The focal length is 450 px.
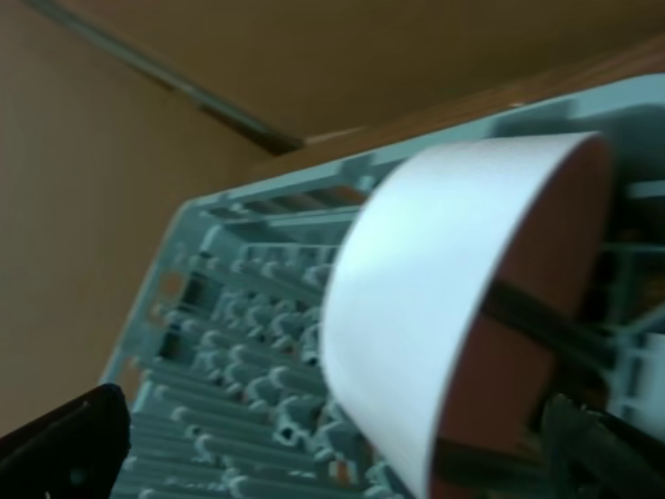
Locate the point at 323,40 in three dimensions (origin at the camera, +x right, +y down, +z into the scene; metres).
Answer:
(-0.007, -0.172, 0.371)

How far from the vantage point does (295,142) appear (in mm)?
671

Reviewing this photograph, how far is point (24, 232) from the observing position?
0.573 metres

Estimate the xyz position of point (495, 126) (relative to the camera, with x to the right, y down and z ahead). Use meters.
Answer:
(0.059, -0.045, 0.163)

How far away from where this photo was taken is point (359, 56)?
370 millimetres

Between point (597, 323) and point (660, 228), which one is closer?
point (660, 228)

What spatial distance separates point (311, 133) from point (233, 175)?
17.9 cm

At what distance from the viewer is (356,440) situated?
275 mm

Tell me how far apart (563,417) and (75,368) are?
660 millimetres

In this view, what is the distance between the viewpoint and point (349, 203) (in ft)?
0.968

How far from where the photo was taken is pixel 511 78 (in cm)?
31.7

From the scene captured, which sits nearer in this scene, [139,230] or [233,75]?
[233,75]

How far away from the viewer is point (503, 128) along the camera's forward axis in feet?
0.529

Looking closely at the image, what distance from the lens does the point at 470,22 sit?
11.05 inches

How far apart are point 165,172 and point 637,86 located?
25.21 inches

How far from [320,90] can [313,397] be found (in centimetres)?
30.7

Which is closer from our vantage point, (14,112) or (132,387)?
(132,387)

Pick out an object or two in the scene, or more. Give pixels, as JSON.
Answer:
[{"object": "small white cup", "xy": [449, 290]}]
